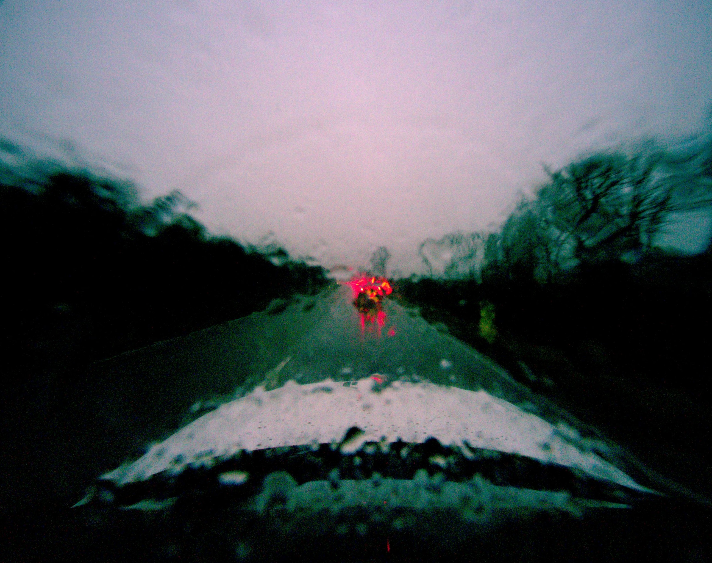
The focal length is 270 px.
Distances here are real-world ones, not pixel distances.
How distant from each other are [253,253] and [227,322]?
21.6m

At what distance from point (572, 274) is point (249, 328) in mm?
21252

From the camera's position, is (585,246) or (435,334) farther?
(585,246)

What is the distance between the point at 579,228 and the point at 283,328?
41.4m

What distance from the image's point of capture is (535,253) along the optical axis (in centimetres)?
5551

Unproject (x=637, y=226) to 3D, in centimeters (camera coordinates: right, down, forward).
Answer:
(2429, -458, 2337)

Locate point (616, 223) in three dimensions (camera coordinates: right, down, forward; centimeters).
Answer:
(2471, -536, 2579)

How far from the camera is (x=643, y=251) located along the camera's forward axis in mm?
25276

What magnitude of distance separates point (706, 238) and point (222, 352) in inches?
1269

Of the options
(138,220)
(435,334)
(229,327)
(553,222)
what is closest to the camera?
(435,334)

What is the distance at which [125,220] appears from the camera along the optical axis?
1234cm

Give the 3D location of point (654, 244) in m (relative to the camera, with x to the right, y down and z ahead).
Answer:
(27.13, -3.22, 24.65)

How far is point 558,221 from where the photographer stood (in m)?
33.9

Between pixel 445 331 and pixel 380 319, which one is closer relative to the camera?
pixel 445 331

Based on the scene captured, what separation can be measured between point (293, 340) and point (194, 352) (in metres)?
2.23

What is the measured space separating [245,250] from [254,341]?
64.2 feet

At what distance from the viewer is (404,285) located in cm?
4407

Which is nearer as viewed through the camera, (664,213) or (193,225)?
(193,225)

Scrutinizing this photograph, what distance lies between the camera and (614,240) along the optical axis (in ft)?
80.0

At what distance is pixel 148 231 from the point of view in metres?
14.1

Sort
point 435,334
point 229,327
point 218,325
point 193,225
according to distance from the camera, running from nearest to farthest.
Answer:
point 435,334 → point 229,327 → point 218,325 → point 193,225

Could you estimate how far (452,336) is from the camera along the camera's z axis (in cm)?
772

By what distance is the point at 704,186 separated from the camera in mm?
15646
